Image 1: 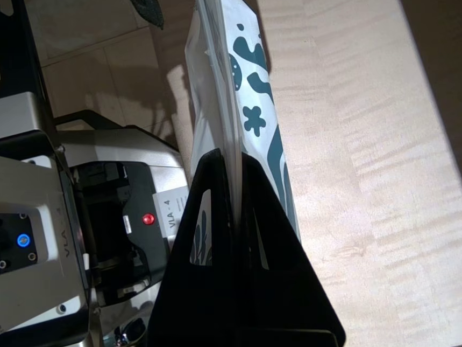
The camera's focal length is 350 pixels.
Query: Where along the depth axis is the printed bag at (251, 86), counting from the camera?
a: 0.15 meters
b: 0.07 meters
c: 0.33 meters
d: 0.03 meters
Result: a
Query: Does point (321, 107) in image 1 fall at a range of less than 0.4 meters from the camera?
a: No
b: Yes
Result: b
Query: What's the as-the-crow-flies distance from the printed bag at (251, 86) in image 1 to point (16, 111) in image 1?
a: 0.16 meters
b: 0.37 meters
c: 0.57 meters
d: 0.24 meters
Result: b
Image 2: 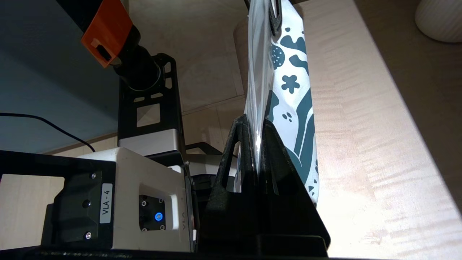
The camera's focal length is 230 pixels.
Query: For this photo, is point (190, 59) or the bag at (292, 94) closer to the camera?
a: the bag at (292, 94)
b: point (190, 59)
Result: a
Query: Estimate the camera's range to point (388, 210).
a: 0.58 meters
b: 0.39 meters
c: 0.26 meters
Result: c
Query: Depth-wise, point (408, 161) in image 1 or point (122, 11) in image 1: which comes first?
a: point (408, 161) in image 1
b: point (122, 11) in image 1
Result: a
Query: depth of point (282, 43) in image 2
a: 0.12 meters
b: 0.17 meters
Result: b
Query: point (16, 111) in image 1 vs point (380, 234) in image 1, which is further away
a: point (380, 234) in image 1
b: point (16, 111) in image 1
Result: b
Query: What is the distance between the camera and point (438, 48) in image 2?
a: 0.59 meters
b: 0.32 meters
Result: b
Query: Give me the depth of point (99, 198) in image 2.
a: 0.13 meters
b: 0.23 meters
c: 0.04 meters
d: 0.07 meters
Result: b
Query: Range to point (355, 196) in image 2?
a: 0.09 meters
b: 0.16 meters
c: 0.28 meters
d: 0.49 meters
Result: c
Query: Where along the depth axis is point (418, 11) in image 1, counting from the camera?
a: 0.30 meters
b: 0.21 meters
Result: a
